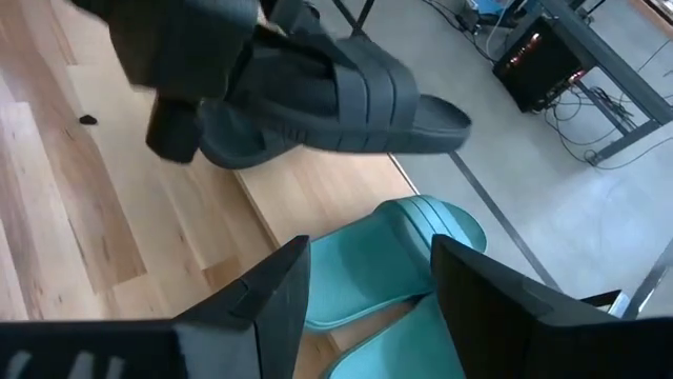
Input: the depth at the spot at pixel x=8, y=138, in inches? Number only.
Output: 13.3
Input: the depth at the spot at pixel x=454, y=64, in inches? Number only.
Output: 104.8
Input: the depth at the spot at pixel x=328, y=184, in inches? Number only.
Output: 16.0
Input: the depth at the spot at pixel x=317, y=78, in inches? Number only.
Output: 8.7
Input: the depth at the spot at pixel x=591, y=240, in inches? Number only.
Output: 86.9
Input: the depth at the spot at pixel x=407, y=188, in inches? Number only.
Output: 17.9
